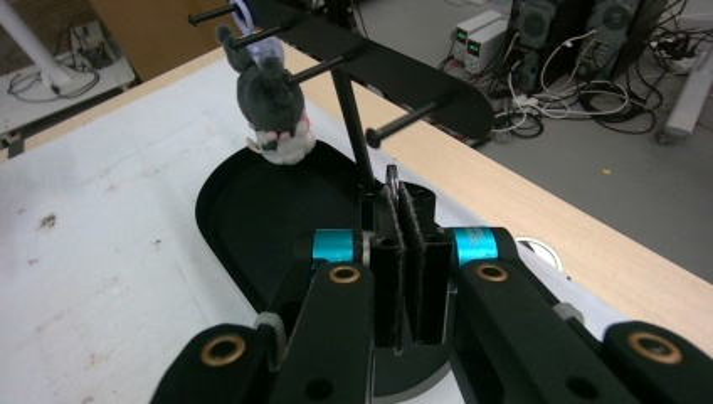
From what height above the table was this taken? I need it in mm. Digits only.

282

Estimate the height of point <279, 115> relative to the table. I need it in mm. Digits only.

99

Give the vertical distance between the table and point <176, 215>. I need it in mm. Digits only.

0

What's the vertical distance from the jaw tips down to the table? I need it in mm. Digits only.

191

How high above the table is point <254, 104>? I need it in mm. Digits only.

113

